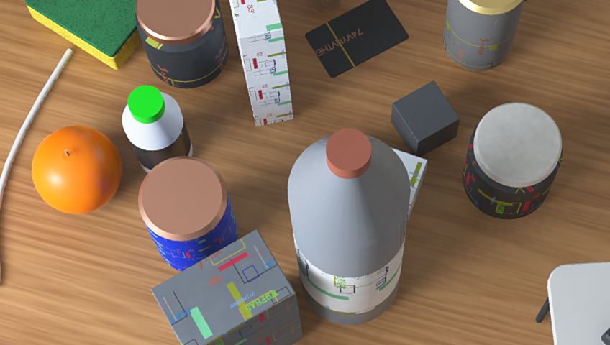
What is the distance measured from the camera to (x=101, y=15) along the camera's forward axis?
117.2 cm

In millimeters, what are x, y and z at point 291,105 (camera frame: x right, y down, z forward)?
(-12, -61, 1134)

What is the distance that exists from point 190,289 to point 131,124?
186 mm

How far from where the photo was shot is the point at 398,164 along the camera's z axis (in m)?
0.885

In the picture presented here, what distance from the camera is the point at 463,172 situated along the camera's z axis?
1.121m

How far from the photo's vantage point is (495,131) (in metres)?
1.050

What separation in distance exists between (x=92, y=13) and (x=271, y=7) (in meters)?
0.247

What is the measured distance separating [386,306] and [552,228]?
0.168 m

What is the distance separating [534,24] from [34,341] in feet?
1.801

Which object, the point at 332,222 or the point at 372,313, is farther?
the point at 372,313

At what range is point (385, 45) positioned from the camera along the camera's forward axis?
3.894ft

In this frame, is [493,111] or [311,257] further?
[493,111]

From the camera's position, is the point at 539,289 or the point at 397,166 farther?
the point at 539,289

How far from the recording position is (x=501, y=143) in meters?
1.046

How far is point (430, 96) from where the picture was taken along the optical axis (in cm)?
112.0

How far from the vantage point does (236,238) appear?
3.642 ft

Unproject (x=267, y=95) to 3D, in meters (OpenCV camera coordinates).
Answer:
(-0.033, -0.068, 1.104)
